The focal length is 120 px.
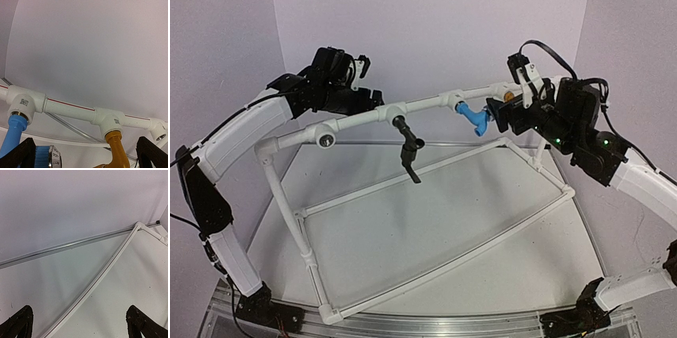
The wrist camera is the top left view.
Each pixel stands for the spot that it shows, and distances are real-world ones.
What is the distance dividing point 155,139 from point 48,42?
0.619 metres

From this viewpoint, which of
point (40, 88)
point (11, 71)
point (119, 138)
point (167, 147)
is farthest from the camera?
point (11, 71)

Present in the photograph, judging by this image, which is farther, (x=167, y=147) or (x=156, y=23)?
(x=167, y=147)

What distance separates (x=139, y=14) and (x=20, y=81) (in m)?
0.812

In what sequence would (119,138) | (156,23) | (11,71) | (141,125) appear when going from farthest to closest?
1. (11,71)
2. (156,23)
3. (141,125)
4. (119,138)

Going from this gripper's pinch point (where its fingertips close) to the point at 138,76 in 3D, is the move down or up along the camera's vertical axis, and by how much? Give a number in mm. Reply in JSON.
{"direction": "up", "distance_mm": 86}

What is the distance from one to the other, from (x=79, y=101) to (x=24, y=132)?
324mm

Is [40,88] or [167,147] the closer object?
[167,147]

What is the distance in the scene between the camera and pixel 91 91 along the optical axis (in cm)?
58.7

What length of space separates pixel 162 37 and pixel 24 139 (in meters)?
0.750

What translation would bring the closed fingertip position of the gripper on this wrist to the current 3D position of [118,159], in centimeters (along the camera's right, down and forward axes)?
(4.1, 4.7, 3.9)

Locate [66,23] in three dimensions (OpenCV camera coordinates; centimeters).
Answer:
(-8.6, -29.3, 52.9)

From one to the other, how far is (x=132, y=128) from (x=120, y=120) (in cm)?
43.9

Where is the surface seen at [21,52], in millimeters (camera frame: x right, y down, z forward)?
(-400, -205, 685)

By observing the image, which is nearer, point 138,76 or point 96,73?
point 138,76

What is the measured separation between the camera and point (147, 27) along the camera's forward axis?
1.341 feet

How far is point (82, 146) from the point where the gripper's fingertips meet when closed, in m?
0.546

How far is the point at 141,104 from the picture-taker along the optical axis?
51.2cm

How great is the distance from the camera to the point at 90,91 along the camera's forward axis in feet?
1.928

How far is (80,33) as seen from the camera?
0.520 m

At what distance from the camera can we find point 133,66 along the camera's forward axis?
479 mm

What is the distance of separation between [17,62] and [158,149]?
0.847 metres

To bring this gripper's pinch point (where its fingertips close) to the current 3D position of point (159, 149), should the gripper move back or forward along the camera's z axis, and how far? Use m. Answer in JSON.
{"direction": "back", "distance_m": 0.028}

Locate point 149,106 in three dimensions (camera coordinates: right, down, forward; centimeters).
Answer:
(30.4, 10.5, 50.0)

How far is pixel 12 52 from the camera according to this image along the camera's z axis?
720 millimetres

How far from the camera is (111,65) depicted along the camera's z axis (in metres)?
0.515

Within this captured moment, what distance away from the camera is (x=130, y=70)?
0.491m
